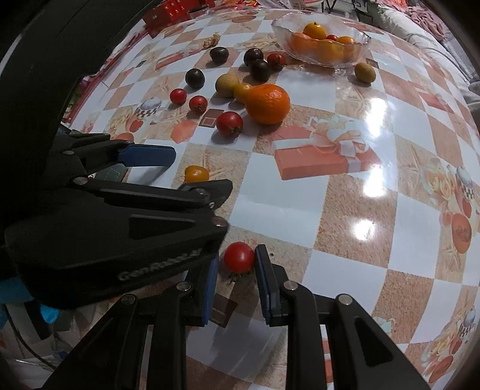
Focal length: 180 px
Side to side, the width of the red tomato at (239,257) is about 0.02 m.
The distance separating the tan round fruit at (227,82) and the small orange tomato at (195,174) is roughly 0.10 m.
